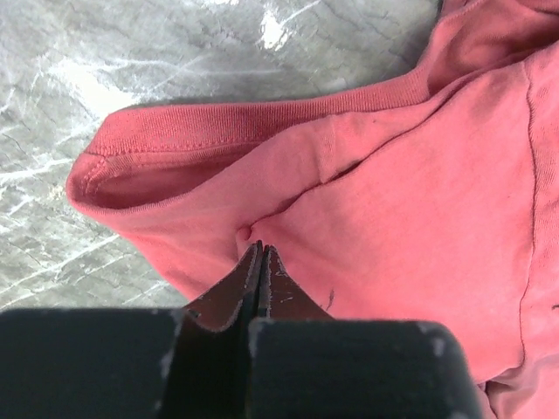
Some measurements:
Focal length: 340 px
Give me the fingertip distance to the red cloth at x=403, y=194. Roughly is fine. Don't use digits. Seven centimetres
